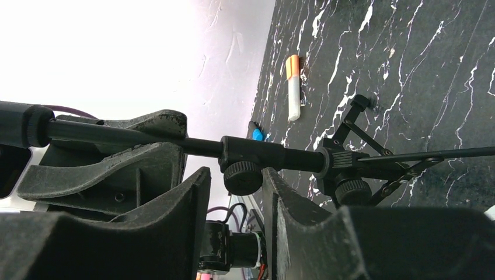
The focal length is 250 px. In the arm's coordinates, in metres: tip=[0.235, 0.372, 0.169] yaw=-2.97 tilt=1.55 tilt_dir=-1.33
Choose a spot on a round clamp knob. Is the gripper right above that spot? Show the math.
Round clamp knob: pixel (243, 176)
Spot straight below the gripper: (234, 172)
Offset right in the picture ≈ 0.009 m
Offset up in the picture ≈ -0.007 m
Picture right, in the arm's axes = (cos(yaw), sin(yaw)) = (cos(-2.97), sin(-2.97)) = (-0.985, -0.171)
Picture up, in the arm's axes = (-sin(yaw), cos(yaw)) = (0.171, -0.985)
Move = offset right × picture right + offset up × picture up = 0.009 × (-0.985, -0.171) + (-0.007) × (0.171, -0.985) = (-0.010, 0.005) m
New position = tip + move = (0.235, 0.372) + (-0.010, 0.005) = (0.225, 0.377) m
Length of the move = √((-0.010)² + 0.005²) = 0.011 m
Lined up (within 0.02 m)? 0.011 < 0.02, so yes
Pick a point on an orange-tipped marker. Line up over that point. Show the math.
Orange-tipped marker: pixel (293, 60)
Spot straight below the gripper: (234, 172)
Offset right in the picture ≈ -0.109 m, ignoring height (the point only appears right of the landing spot because of the viewpoint)
Offset up in the picture ≈ 0.297 m
Picture right, in the arm's axes = (cos(yaw), sin(yaw)) = (cos(-2.97), sin(-2.97)) = (-0.985, -0.171)
Picture up, in the arm's axes = (-sin(yaw), cos(yaw)) = (0.171, -0.985)
Move = offset right × picture right + offset up × picture up = -0.109 × (-0.985, -0.171) + 0.297 × (0.171, -0.985) = (0.158, -0.274) m
New position = tip + move = (0.235, 0.372) + (0.158, -0.274) = (0.393, 0.098) m
Length of the move = √(0.158² + (-0.274)²) = 0.316 m
Already lined up (within 0.02 m)? 0.316 ≥ 0.02, so no
